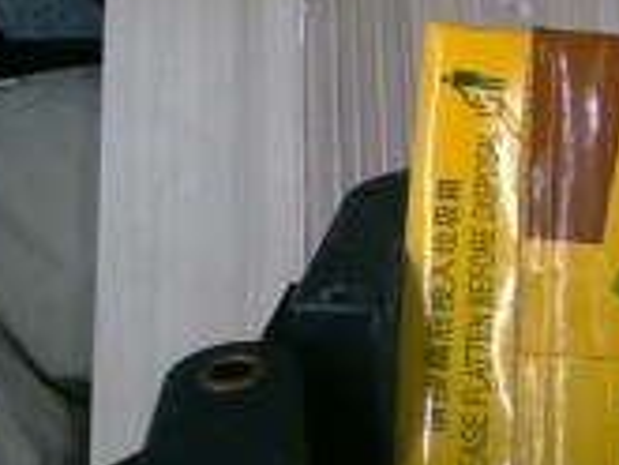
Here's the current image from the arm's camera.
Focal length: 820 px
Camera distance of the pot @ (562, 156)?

I can't answer that: there isn't a pot in the photo.

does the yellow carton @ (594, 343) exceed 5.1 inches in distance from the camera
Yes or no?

No.

